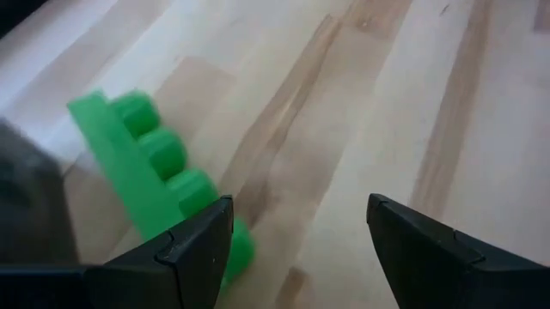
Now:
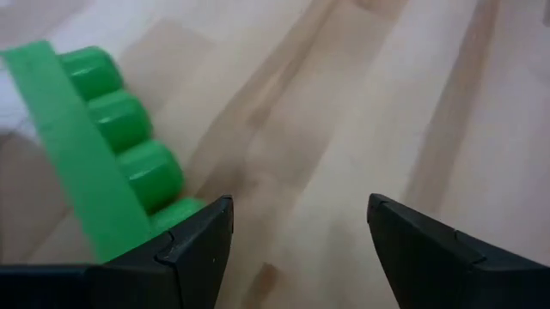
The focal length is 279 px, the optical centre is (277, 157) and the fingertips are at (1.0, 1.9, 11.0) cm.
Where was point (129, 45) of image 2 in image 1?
[162, 83]
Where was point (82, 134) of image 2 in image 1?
[136, 166]
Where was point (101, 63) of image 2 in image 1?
[143, 105]
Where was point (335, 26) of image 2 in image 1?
[339, 50]
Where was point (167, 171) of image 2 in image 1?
[205, 193]
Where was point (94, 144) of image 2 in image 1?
[146, 174]
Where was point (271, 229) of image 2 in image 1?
[295, 238]
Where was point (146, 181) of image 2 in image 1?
[189, 202]
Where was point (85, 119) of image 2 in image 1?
[137, 155]
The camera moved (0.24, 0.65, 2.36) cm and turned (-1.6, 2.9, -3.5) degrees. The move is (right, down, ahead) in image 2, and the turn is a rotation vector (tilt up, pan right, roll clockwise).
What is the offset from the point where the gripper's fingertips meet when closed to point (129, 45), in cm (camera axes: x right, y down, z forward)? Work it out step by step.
In image 1: (162, 83)
Lens distortion: small
With the camera's turn undone = (162, 83) rotated by (1.6, -2.9, 3.5) degrees = (149, 65)
Shift in x = 149 - 129 = 20 px
Pixels from centre = 149 - 277 = -128 px
Depth = (focal length * move right - pixels from centre * move ahead) / shift = (279 * 0.24 - (-128) * 2.36) / 20 = (66.96 - (-302.08)) / 20 = 369.04 / 20 = 18.5 cm
Right of the camera ~ -10.0 cm
Down from the camera ~ -7.5 cm
From the fingertips = (right, down, depth) - fingertips = (-10.0, -7.5, 18.5) - (1.0, 1.9, 11.0) = (-11.0, -9.4, 7.5) cm
Between the fingers? no
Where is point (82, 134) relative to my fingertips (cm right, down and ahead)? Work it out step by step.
In image 1: (136, 166)
Lens distortion: small
With the camera's turn undone = (136, 166) rotated by (1.6, -2.9, 3.5) degrees = (118, 149)
Shift in x = 118 - 82 = 36 px
Pixels from centre = 118 - 277 = -159 px
Depth = (focal length * move right - pixels from centre * move ahead) / shift = (279 * 0.24 - (-159) * 2.36) / 36 = (66.96 - (-375.24)) / 36 = 442.2 / 36 = 12.3 cm
Right of the camera = (x - centre x) * depth / focal length = (82 - 277) * 12.3 / 279 = -8.6 cm
Down from the camera = (y - centre y) * depth / focal length = (134 - 157) * 12.3 / 279 = -1.0 cm
From the fingertips = (right, down, depth) - fingertips = (-8.6, -1.0, 12.3) - (1.0, 1.9, 11.0) = (-9.6, -2.9, 1.3) cm
Between the fingers? no
